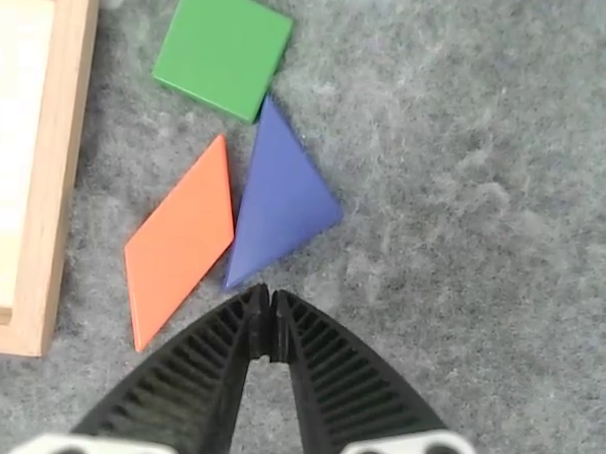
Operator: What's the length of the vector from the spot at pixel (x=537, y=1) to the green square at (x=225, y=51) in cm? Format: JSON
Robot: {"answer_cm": 11.4}
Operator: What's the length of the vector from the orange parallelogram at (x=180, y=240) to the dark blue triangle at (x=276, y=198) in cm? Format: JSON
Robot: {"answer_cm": 3.5}
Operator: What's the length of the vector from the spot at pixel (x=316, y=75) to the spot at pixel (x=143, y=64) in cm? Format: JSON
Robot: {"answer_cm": 5.9}
